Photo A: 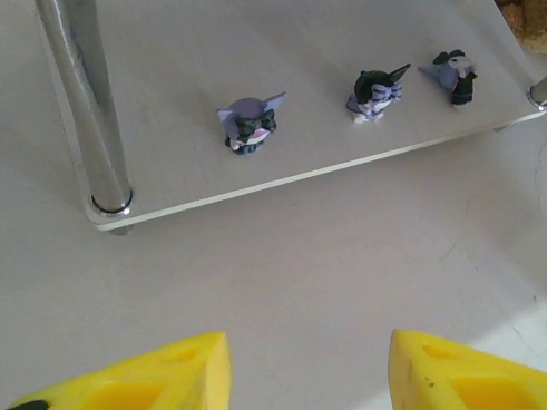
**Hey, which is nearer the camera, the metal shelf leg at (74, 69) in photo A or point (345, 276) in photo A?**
metal shelf leg at (74, 69) in photo A

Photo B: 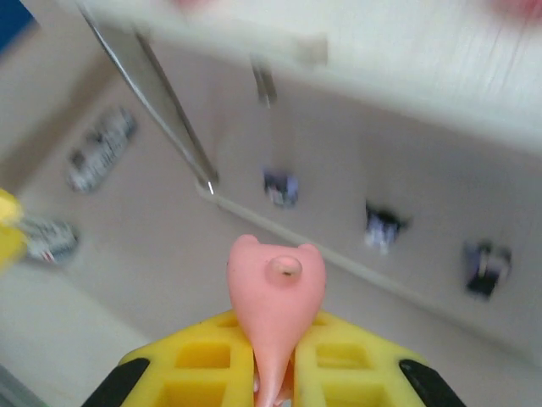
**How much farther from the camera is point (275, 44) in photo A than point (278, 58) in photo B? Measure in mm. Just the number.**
255

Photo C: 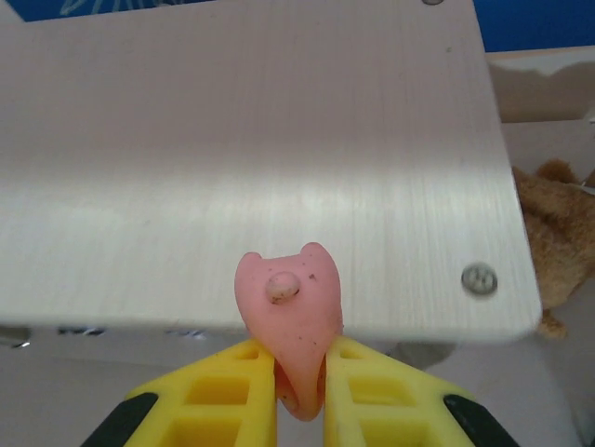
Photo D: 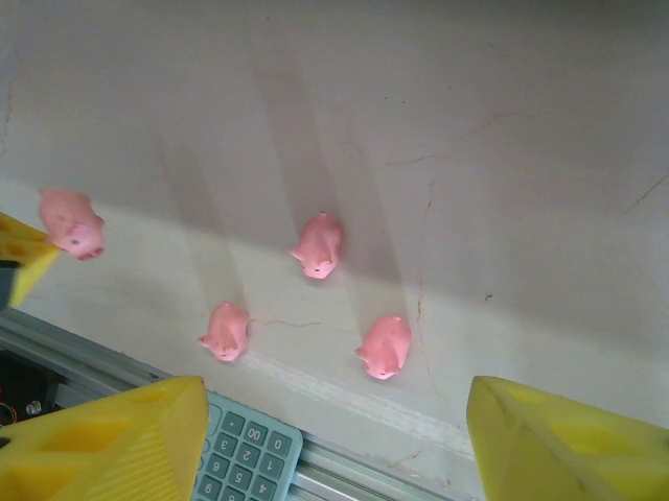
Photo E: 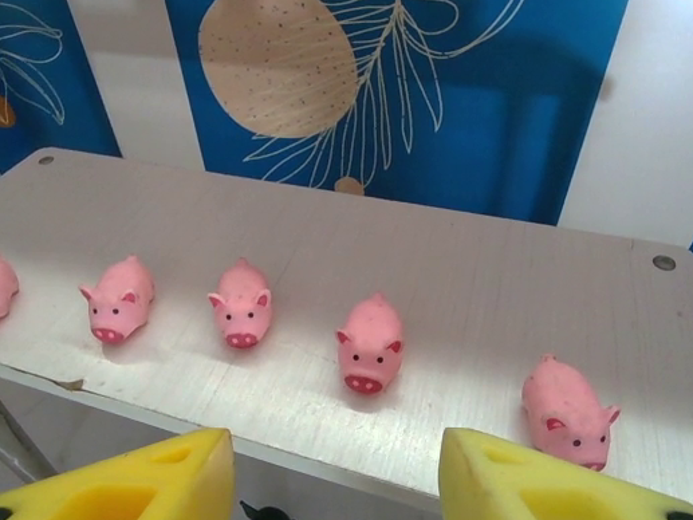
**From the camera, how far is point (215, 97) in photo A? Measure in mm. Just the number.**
373

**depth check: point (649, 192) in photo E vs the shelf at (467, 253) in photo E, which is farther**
point (649, 192) in photo E

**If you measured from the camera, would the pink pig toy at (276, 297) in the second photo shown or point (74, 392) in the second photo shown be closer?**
pink pig toy at (276, 297) in the second photo shown

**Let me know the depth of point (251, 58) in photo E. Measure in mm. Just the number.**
536

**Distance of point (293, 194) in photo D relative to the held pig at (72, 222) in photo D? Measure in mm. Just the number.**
154

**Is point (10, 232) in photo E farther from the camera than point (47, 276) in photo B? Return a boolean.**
False

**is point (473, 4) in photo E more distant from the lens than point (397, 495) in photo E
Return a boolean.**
True

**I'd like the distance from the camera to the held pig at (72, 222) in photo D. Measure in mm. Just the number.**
249

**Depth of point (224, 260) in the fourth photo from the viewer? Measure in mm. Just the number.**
350

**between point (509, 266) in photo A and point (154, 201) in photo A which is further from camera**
point (509, 266) in photo A

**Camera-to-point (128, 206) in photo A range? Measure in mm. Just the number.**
326

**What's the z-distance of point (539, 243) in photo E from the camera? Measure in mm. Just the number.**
336

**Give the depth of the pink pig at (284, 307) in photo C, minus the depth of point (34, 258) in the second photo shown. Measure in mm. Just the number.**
-440

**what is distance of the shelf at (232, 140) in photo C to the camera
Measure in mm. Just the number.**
178

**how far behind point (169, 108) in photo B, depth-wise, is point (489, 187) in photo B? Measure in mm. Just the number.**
78

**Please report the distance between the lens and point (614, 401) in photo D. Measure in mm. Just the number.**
256

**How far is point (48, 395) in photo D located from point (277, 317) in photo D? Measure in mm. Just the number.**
260

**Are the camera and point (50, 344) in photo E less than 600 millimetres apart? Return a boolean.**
True

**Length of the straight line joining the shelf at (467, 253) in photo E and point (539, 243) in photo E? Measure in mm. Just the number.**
48

